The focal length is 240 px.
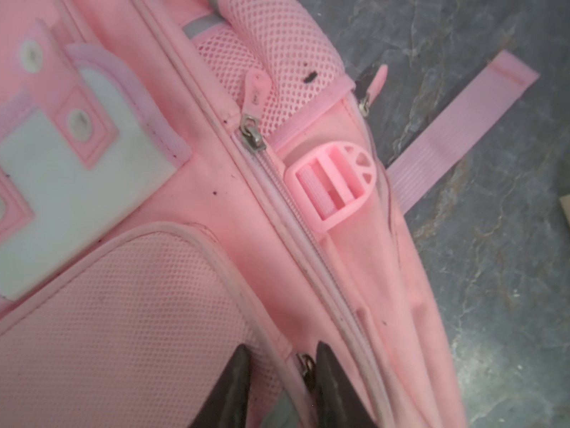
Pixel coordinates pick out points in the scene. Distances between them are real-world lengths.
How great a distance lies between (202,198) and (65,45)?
0.094m

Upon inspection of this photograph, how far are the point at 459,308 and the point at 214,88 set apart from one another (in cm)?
17.1

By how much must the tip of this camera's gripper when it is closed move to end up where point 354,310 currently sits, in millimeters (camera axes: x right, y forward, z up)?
(29, 3, 16)

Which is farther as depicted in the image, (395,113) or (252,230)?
(395,113)

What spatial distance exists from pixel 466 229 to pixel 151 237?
0.168m

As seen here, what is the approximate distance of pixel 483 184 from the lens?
143 mm

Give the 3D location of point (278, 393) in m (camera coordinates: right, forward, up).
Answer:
(-0.002, 0.081, -0.058)

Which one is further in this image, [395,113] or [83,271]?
[395,113]

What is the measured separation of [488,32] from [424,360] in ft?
0.624

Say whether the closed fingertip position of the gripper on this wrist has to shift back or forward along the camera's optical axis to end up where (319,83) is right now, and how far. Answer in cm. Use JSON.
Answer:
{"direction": "forward", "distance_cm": 2.6}

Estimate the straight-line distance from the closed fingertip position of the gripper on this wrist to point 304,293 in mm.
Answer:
24

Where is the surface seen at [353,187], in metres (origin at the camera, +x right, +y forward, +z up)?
(0.030, 0.106, 0.011)

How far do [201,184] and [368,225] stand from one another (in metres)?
0.077

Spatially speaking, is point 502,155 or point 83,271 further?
point 502,155

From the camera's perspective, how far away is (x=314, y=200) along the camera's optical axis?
4.24 inches

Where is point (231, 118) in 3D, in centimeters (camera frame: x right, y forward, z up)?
(-2.5, 11.0, 4.1)

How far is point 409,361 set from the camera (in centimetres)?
9.7

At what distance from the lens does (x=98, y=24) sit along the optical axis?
0.122 metres

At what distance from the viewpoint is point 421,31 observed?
0.524ft

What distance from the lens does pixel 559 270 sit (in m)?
0.134

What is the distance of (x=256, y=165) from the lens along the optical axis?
0.106 metres

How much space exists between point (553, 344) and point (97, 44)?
27.7cm

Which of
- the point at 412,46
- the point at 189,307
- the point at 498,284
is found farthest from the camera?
the point at 412,46

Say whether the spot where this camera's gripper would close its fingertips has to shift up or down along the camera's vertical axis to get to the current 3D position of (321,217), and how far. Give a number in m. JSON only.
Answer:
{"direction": "up", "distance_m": 0.051}

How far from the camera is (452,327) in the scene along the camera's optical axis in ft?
0.442

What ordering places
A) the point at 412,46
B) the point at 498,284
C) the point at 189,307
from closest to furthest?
the point at 189,307 → the point at 498,284 → the point at 412,46

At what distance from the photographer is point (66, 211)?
0.361 ft
